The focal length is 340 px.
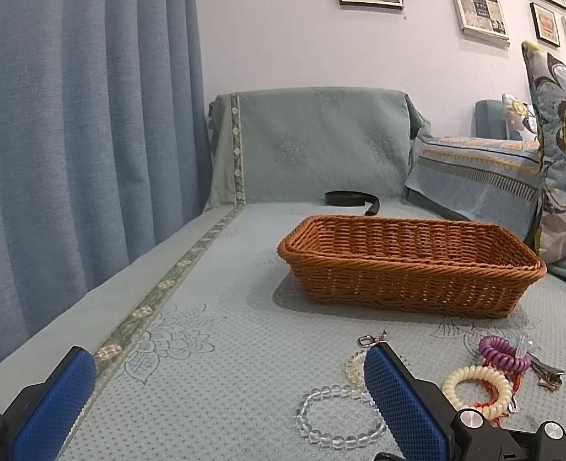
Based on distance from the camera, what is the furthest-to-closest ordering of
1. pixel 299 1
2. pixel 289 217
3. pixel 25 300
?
pixel 299 1, pixel 289 217, pixel 25 300

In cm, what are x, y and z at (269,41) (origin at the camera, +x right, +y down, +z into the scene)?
(-3.0, -82.9, 132.7)

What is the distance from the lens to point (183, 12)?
3.686ft

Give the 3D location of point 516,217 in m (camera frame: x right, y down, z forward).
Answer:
(0.474, -0.035, 0.564)

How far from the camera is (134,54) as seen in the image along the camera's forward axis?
71.4 centimetres

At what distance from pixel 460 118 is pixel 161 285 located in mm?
1505

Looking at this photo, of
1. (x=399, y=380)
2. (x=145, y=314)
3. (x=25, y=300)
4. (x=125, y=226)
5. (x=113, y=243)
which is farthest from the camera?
(x=125, y=226)

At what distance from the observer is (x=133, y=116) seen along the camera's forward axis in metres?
0.738

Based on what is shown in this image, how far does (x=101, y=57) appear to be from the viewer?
57.8 centimetres

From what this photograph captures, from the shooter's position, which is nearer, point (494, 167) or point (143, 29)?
point (494, 167)

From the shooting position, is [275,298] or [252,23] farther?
[252,23]

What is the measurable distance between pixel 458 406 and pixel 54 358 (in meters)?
0.358

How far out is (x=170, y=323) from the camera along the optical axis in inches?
12.97

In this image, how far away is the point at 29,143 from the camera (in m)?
0.416

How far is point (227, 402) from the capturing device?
0.213 metres

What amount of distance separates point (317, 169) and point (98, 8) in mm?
901

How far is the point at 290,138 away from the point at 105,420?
117.2 cm

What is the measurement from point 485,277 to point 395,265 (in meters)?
0.090

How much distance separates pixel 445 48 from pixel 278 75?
2.678 feet

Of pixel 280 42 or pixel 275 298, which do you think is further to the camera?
pixel 280 42

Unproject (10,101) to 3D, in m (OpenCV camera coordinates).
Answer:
(-0.413, -0.216, 0.375)

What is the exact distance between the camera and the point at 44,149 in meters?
0.437

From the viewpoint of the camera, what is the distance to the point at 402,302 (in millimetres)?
325
